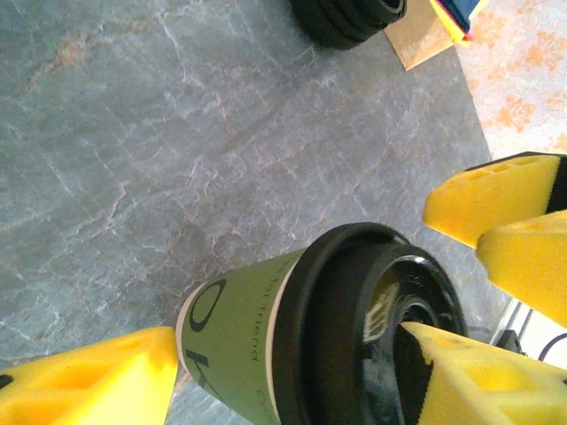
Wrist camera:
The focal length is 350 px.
### What's the depth to pixel x=133, y=71?
19.6 centimetres

### Which of these two is further from the camera: pixel x=47, y=399, pixel x=507, y=177?
pixel x=507, y=177

### Checking: how far is pixel x=258, y=377 from my camera right now?
10.8 centimetres

### Pixel x=563, y=110 and pixel x=81, y=181: which one is nearer to the camera?
pixel x=81, y=181

### Depth to pixel x=89, y=348, please.
7.8 centimetres

